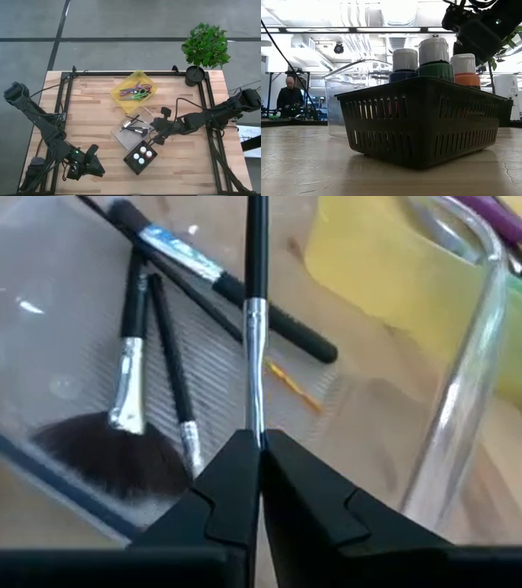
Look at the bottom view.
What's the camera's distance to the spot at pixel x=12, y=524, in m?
0.182 meters

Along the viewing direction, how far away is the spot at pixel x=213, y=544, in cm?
6.0 centimeters

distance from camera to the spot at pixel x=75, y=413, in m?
0.206 meters

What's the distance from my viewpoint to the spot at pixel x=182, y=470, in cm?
20.8 centimeters

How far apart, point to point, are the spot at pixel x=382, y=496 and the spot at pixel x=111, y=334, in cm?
15.4 centimeters

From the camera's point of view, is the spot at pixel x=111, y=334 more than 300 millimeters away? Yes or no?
No

